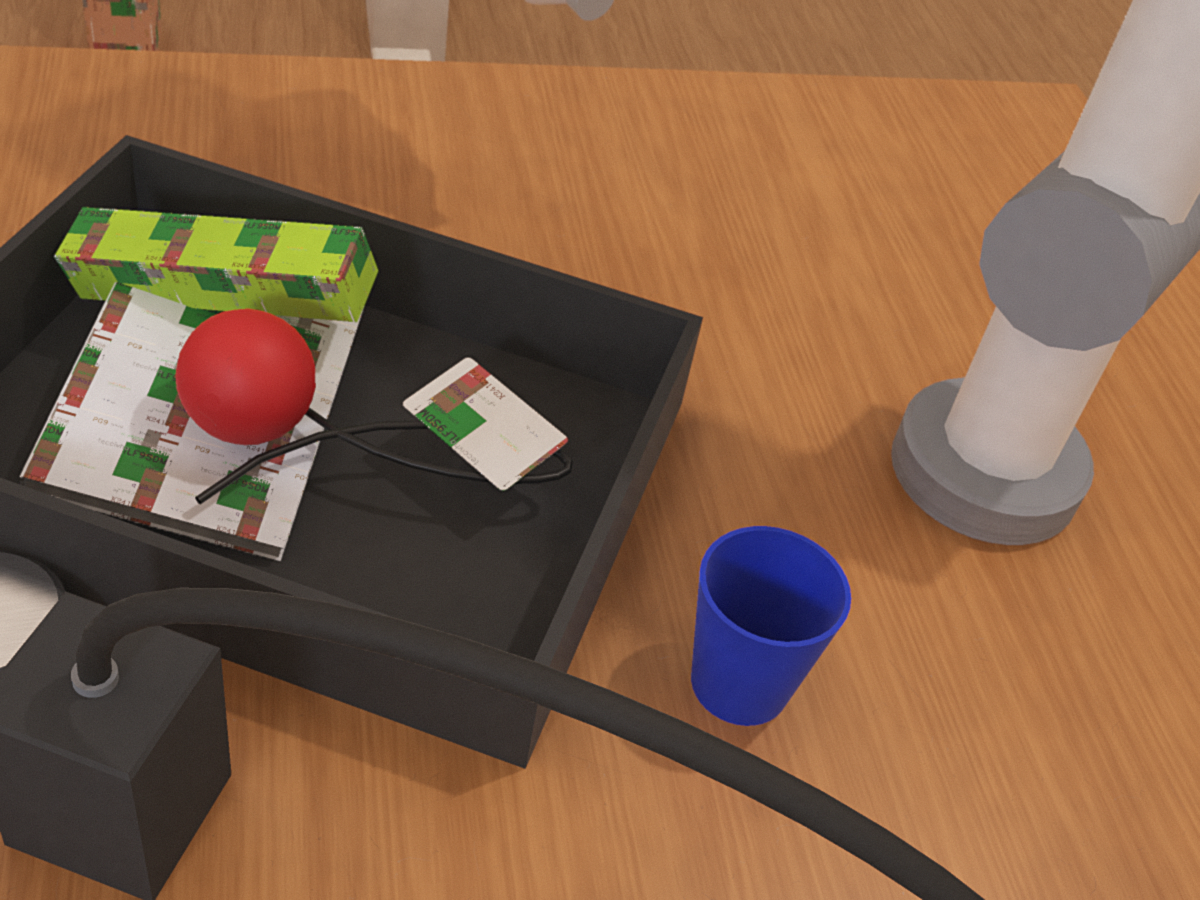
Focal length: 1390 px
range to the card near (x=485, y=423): 81.4 cm
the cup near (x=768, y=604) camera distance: 76.3 cm
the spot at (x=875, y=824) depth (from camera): 48.9 cm
